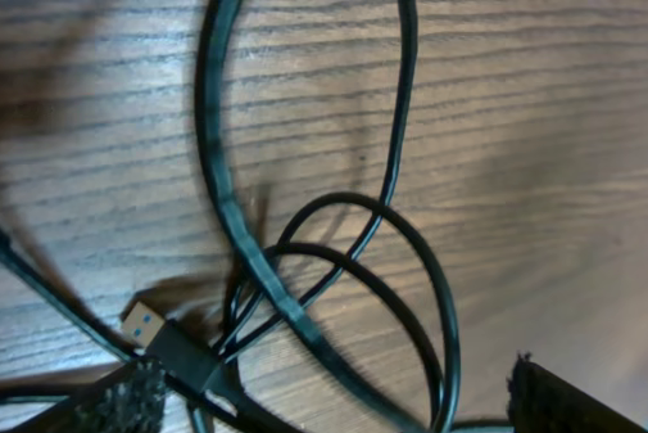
Aligning the TCP with the small connector seen at x=143, y=323 requires a shift to the left.
Looking down the gripper's axis, the fingertips are behind the small connector seen at x=143, y=323 by 52 mm.
